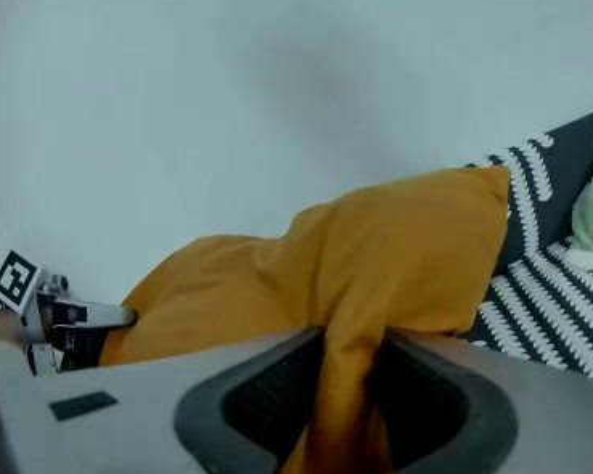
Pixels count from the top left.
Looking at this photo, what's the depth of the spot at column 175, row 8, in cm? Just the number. 45.1
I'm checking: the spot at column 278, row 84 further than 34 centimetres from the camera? Yes.
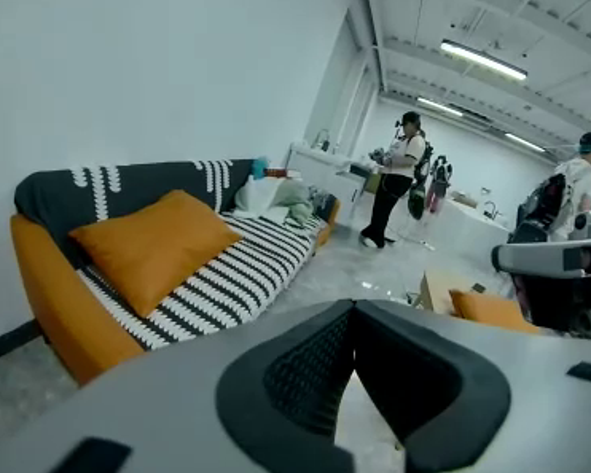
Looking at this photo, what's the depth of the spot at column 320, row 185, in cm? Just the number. 207.6
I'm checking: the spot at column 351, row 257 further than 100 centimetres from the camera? Yes.
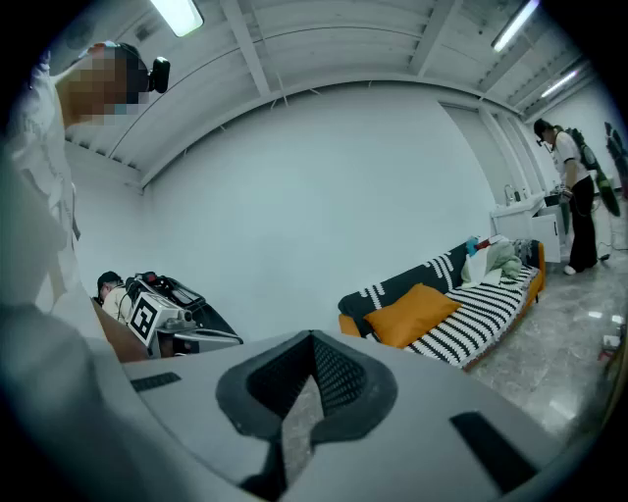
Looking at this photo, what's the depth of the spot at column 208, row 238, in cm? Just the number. 117.3
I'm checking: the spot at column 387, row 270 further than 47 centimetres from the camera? Yes.
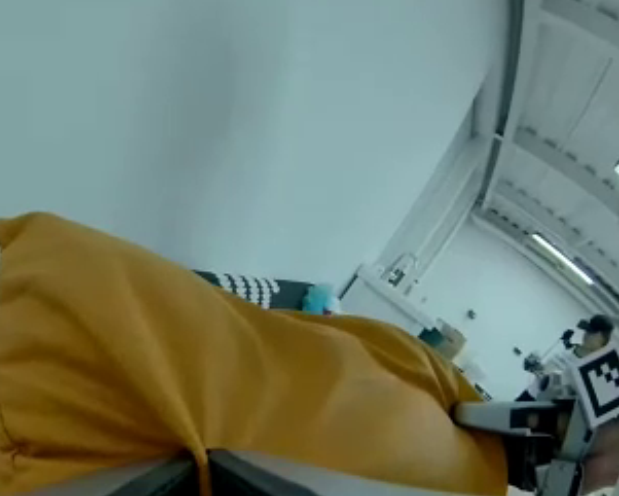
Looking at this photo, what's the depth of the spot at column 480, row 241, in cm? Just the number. 465.4
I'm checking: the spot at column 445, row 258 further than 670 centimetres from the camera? No.
